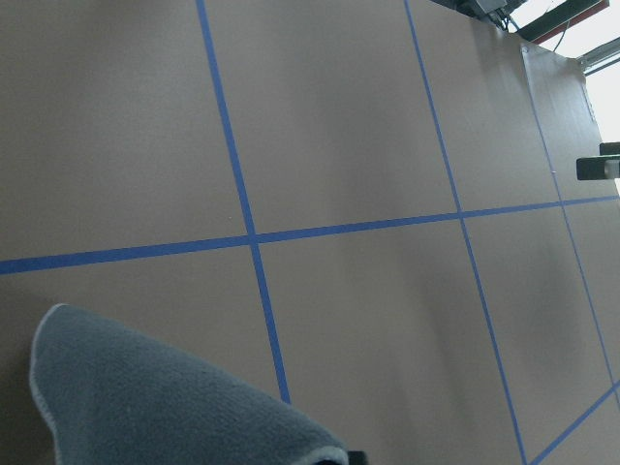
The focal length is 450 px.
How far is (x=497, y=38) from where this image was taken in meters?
0.967

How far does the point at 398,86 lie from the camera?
696 millimetres

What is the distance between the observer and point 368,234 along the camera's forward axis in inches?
22.81

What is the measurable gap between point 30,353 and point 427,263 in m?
0.488

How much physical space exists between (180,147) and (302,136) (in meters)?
0.162

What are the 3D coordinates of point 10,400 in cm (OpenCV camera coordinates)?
(-21.1, 11.6, 31.5)

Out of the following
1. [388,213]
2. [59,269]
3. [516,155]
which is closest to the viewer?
[59,269]

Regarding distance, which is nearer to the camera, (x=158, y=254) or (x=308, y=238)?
(x=158, y=254)

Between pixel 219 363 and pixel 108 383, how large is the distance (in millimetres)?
192

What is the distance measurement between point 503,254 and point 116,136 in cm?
63.9

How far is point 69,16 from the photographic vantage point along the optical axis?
0.402 m

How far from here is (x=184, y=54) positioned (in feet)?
1.536

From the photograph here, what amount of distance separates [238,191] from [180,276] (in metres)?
0.112

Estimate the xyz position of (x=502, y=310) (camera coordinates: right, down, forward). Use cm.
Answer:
(31.2, 12.3, 73.4)

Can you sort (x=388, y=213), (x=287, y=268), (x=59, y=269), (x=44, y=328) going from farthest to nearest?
(x=388, y=213), (x=287, y=268), (x=59, y=269), (x=44, y=328)

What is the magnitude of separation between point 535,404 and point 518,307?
157mm

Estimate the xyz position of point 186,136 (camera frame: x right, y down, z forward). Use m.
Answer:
(-0.123, -0.099, 0.449)

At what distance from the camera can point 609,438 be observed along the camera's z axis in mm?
870

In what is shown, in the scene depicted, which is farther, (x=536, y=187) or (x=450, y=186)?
(x=536, y=187)

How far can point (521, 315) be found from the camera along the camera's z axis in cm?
76.9

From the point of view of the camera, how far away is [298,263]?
49.9 centimetres

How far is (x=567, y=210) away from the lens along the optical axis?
990 mm

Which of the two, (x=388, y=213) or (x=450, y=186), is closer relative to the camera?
(x=388, y=213)
